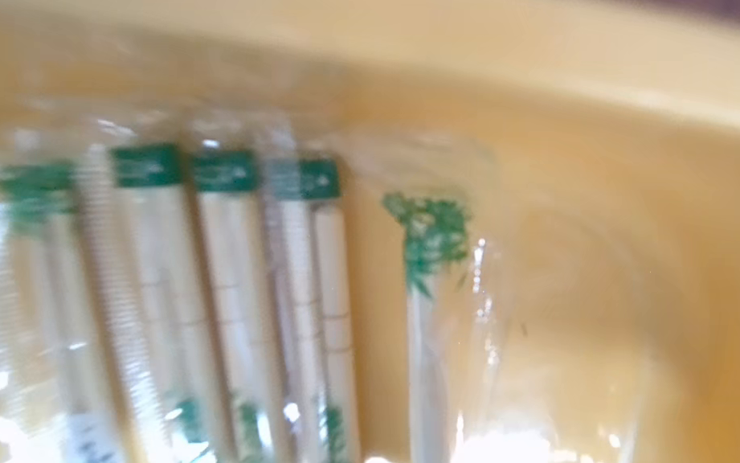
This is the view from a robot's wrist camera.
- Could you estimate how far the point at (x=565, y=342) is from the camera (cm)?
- roughly 10.6 cm
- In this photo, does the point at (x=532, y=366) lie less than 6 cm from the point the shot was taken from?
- nope
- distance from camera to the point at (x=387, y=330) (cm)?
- roughly 10.8 cm
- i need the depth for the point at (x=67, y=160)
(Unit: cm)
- roughly 10.5 cm
